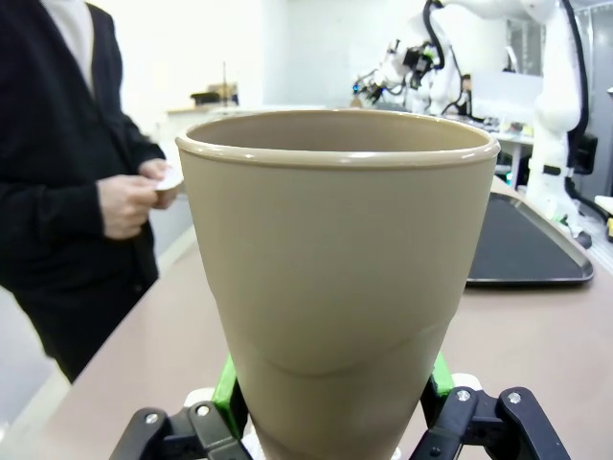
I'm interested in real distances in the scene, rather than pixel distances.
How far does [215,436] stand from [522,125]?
100.47 inches

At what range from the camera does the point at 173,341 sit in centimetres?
27.6

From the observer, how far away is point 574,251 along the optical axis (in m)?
0.396

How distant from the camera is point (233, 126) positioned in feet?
0.328

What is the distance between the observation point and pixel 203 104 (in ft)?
14.081

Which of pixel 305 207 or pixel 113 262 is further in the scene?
pixel 113 262

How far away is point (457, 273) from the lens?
0.243 ft

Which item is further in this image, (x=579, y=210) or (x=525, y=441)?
(x=579, y=210)

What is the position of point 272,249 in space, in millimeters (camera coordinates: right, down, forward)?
(-7, 3, 63)

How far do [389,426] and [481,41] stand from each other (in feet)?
17.607

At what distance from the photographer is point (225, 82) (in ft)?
13.216

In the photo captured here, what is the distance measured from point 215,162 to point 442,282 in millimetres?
52

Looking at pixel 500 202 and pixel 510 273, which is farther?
pixel 500 202

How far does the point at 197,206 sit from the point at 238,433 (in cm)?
8.0

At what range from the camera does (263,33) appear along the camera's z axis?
11.256ft

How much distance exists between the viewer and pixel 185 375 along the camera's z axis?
24.1 cm

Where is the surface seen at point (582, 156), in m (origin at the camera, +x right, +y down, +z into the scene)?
(2.440, -0.691, 2.363)

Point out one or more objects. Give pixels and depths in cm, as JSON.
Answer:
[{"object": "cup", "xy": [336, 278], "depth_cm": 6.4}]
